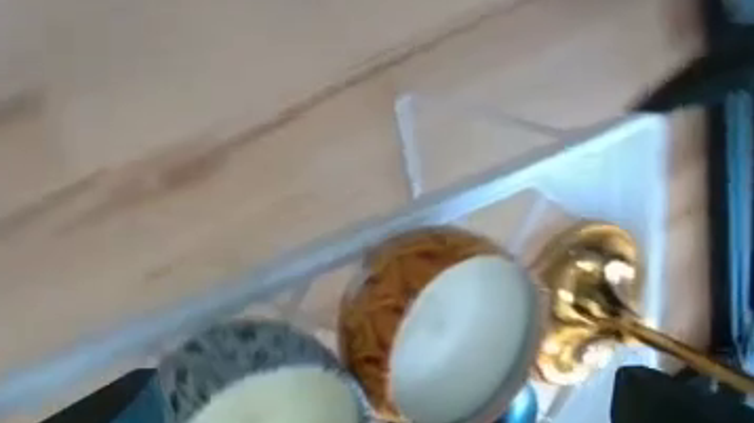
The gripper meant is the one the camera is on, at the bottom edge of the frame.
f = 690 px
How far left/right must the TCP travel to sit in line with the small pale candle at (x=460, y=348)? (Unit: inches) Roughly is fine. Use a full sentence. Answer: The horizontal offset in the image from the tool tip to the small pale candle at (x=460, y=348) is 1 in to the right.
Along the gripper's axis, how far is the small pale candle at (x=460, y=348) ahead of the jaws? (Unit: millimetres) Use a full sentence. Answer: For the fingertips to be even with the small pale candle at (x=460, y=348), the arm must advance 90 mm.
